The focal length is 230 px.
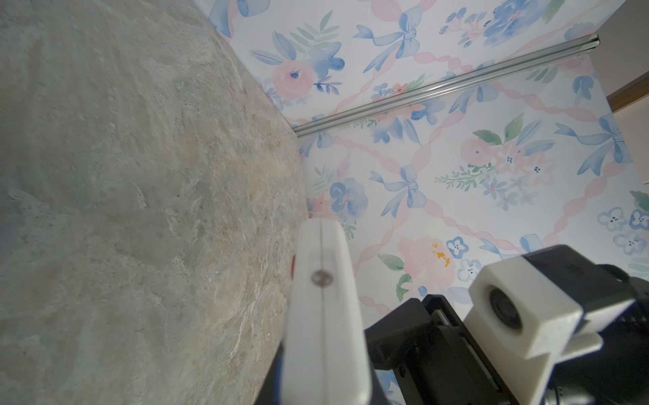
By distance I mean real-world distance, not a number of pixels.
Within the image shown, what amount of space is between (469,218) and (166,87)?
31.95 inches

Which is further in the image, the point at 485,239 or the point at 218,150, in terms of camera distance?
the point at 485,239

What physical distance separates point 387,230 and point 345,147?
323mm

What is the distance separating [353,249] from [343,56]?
55.3cm

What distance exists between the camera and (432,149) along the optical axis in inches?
30.40

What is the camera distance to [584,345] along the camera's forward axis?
0.102m

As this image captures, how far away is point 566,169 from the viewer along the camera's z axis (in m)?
0.666

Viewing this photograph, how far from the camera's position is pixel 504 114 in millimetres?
729

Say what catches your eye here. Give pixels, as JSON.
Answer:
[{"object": "remote", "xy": [323, 316]}]

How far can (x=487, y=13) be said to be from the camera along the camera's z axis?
21.49 inches

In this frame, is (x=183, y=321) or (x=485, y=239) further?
(x=485, y=239)

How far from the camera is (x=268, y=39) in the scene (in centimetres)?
50.3

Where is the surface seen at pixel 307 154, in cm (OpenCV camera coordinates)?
(-4.7, -19.5, 88.3)

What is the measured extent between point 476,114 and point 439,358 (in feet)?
2.736

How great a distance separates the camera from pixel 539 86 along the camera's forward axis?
2.333ft

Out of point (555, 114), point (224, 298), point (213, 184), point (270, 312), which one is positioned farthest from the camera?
point (555, 114)

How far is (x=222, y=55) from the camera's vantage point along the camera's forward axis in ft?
1.405

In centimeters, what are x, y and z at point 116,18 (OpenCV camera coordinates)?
(-20.9, -18.4, 23.4)
